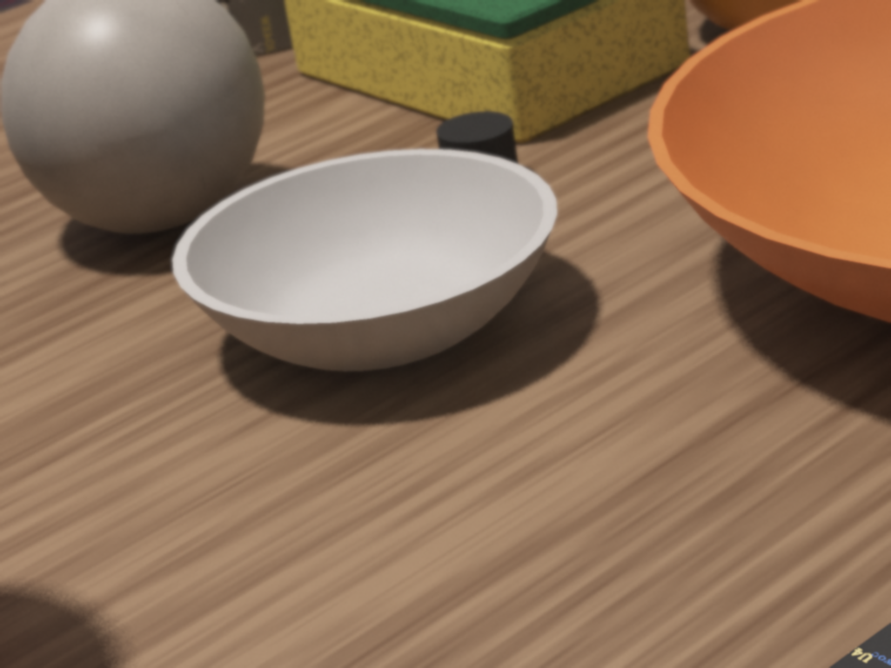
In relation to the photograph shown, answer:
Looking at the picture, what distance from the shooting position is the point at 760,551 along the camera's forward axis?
0.363 metres

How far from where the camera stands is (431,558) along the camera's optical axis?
37.6 cm

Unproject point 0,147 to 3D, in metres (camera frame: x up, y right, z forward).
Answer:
(0.055, -0.131, 0.595)

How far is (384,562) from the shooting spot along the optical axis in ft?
1.237

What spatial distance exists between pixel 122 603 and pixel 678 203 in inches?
7.32

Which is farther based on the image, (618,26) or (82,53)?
(618,26)

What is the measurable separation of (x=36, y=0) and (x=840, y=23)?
0.330 meters

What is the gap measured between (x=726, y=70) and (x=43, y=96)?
0.164 m

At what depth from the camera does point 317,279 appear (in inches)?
18.73

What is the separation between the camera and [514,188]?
1.524 ft

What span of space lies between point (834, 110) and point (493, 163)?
87 millimetres

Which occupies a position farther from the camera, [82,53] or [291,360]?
[82,53]

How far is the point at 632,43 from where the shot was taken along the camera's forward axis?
1.821 feet

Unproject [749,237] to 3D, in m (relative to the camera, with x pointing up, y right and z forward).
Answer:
(0.019, 0.060, 0.395)

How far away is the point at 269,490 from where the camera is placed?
15.95 inches

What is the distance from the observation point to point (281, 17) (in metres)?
0.628

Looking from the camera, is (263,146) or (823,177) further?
(263,146)
